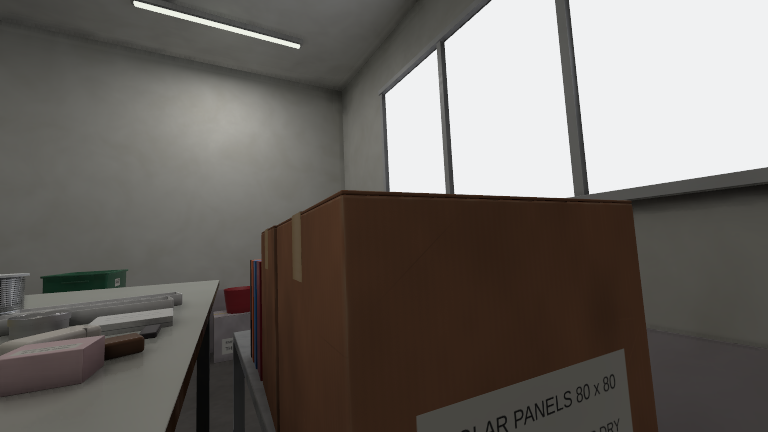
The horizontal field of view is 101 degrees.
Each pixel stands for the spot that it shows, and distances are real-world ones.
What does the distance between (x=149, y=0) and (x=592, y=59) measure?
9.226 feet

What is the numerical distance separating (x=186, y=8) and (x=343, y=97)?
1668mm

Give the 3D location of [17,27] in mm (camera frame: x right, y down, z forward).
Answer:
(-2807, -1444, 2438)

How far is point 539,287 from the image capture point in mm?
276

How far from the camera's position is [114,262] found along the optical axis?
2.576 m

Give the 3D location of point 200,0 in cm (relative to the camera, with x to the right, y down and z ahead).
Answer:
(-132.3, -155.4, 229.5)

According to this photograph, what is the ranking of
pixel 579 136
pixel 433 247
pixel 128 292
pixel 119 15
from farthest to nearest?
pixel 119 15
pixel 579 136
pixel 128 292
pixel 433 247

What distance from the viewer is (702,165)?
1.004 m

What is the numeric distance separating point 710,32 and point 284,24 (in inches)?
102.69

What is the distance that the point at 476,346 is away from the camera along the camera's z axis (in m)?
0.240

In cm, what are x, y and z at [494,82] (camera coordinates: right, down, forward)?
(60.2, -72.7, 173.3)

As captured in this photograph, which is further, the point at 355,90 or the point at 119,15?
the point at 355,90

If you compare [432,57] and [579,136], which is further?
[432,57]

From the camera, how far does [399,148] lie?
2584 mm

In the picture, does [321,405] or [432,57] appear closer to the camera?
[321,405]

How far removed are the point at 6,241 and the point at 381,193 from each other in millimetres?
3430

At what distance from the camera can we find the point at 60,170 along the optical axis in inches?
97.42

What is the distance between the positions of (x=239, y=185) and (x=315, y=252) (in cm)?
314.6

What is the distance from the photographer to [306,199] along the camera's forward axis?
339.6cm

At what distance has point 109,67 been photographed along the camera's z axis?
2688 mm

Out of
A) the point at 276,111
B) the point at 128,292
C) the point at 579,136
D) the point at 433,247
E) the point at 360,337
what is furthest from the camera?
the point at 276,111

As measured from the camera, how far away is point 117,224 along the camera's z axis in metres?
2.610

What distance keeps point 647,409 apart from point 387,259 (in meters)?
0.337
